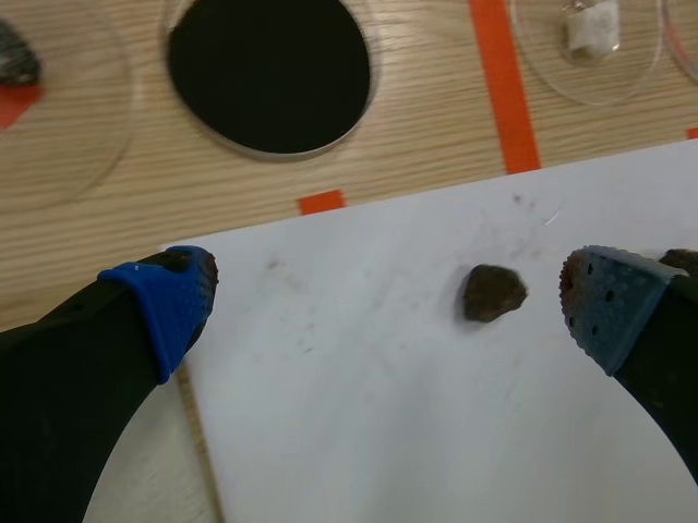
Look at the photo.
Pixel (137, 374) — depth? 86mm
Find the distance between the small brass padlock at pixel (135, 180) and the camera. no small brass padlock visible
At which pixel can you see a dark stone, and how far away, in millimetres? (493, 293), 184mm
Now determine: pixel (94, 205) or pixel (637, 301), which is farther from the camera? pixel (94, 205)
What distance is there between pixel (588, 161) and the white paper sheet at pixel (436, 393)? 141mm
